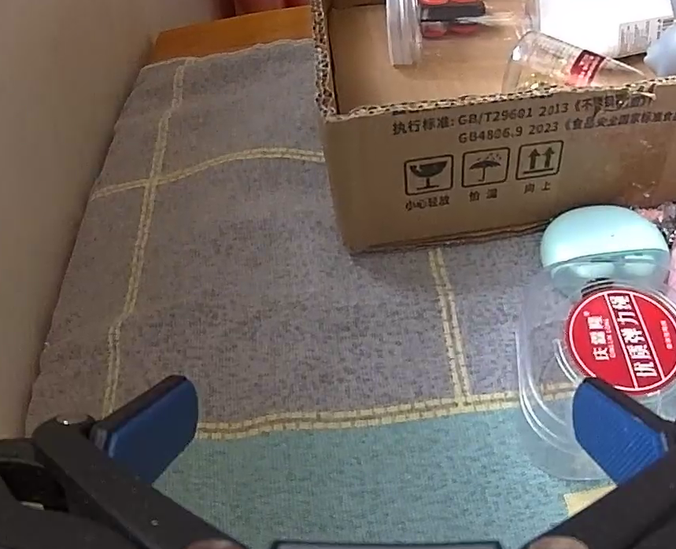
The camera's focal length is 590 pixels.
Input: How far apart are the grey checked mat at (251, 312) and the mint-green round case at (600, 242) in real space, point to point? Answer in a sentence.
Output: A straight line from the grey checked mat at (251, 312) to the mint-green round case at (600, 242) would be 6.1 in long.
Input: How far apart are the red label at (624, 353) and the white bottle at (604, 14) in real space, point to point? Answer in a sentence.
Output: A straight line from the red label at (624, 353) to the white bottle at (604, 14) would be 9.1 in long.
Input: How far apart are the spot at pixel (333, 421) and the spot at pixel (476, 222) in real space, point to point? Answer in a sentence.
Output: A straight line from the spot at pixel (333, 421) to the spot at pixel (476, 222) would be 4.4 in long.
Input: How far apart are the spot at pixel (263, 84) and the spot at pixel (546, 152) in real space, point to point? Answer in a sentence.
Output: A straight line from the spot at pixel (263, 84) to the spot at pixel (546, 152) would be 8.3 in long.
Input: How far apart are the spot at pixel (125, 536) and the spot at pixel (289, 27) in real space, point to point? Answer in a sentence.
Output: A straight line from the spot at pixel (125, 536) to the spot at pixel (289, 27) would be 17.1 in long.
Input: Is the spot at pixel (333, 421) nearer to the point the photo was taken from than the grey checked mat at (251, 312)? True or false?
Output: true
